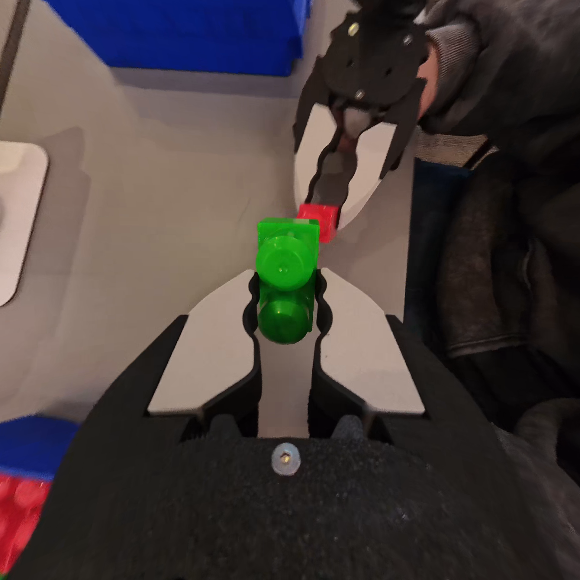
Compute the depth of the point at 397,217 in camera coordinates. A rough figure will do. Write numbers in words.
thirty centimetres
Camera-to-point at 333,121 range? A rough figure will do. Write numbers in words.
twenty-one centimetres
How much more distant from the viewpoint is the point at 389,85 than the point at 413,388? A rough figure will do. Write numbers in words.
twelve centimetres
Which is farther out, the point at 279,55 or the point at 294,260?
the point at 279,55
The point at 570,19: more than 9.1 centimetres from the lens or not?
yep
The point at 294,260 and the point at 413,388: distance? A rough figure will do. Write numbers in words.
seven centimetres
